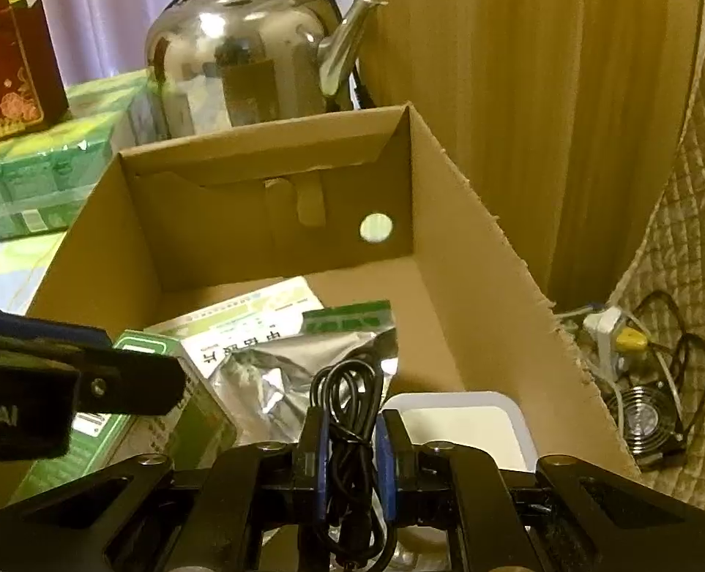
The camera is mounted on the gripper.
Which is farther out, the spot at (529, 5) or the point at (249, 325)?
the spot at (529, 5)
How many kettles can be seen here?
There is one kettle in view.
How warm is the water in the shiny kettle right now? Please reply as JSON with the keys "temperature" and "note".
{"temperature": null, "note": "The photo can't show how warm the water is, or whether there is any in the kettle."}
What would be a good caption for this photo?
A robotic gripper holds a bundled black cable above an open cardboard box with a few packages inside.
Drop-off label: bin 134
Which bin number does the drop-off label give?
Bin 134.
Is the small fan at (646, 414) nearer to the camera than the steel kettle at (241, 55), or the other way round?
the steel kettle
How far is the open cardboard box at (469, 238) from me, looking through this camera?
~27.4 cm
